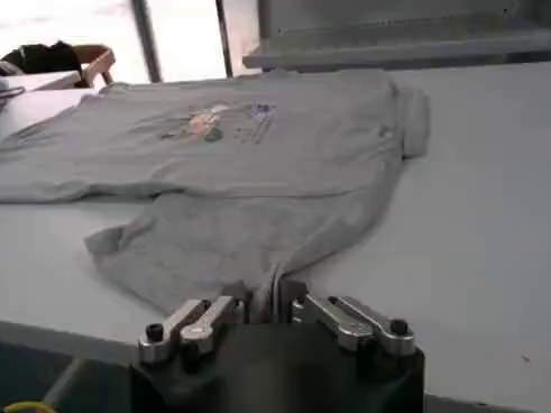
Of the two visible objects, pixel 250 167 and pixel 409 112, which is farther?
pixel 409 112

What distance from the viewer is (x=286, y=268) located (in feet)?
0.78

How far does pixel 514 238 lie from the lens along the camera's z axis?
0.26m

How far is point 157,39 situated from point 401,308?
1994mm

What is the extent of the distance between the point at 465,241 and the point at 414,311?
7.6 centimetres

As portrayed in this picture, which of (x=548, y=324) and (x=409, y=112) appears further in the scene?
(x=409, y=112)

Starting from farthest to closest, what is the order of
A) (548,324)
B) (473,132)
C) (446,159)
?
(473,132)
(446,159)
(548,324)

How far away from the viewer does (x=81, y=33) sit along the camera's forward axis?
1.96 meters

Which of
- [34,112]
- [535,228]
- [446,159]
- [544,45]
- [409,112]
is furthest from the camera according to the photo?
[544,45]

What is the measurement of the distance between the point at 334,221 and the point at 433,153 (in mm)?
164

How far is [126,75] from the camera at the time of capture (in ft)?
6.66

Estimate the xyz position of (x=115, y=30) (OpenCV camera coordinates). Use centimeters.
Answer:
(-84.2, -91.9, 190.9)

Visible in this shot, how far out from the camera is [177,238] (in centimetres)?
28.0

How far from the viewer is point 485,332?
196 mm

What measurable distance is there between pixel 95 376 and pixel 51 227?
0.90 meters

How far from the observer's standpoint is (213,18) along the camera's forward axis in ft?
5.69

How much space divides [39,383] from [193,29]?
1.59 m

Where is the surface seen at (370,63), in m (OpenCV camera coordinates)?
(0.302, -0.455, 1.206)

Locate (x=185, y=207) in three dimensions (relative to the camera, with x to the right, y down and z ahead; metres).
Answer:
(-0.077, 0.001, 0.314)

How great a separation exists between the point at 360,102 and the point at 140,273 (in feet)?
1.23

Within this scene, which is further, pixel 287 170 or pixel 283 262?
pixel 287 170

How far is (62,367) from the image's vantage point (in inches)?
41.61

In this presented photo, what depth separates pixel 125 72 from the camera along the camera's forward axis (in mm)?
2019
